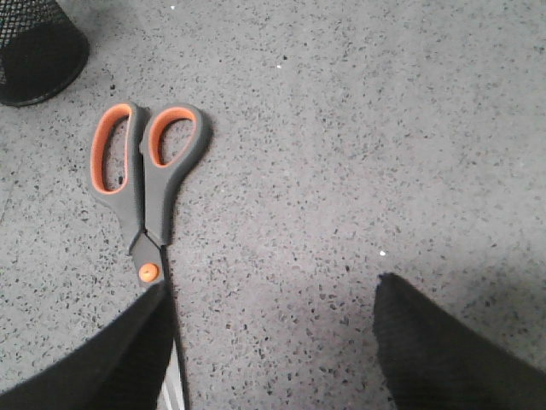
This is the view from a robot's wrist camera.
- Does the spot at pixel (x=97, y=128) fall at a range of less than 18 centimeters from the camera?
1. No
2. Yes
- 1
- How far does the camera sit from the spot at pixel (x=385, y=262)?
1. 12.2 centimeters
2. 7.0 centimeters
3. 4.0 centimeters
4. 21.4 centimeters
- 4
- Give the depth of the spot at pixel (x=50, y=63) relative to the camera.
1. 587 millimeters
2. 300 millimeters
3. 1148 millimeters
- 2
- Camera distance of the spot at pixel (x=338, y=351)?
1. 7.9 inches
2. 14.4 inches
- 1
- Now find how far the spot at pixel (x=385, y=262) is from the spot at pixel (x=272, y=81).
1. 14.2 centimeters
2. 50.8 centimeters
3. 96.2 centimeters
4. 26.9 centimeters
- 1
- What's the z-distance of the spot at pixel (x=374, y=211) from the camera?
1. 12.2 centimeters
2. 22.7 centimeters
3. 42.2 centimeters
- 2
